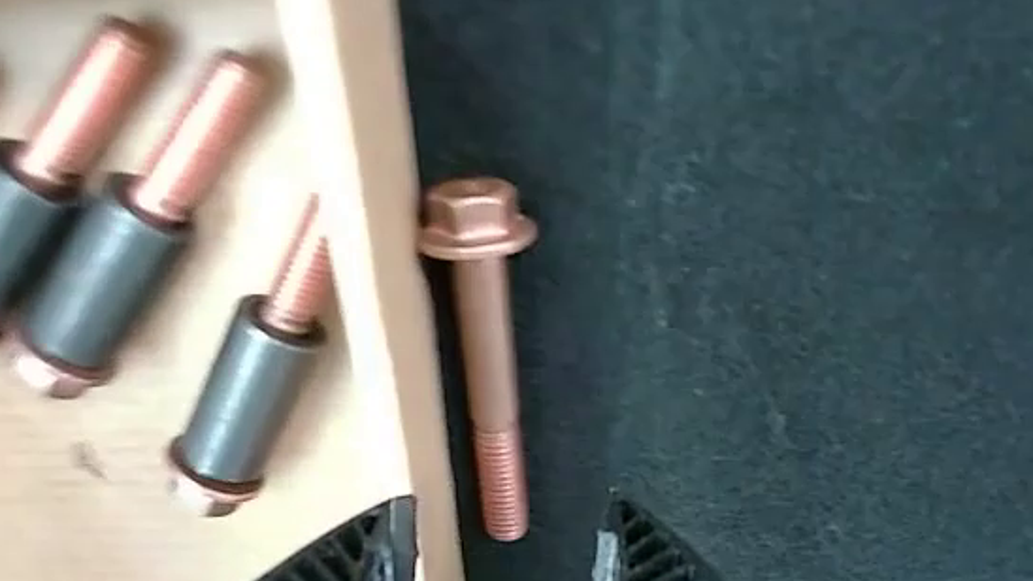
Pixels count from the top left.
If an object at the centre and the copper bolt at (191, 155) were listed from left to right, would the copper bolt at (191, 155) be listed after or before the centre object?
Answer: Before
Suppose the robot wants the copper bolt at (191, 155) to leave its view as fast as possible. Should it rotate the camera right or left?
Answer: Right
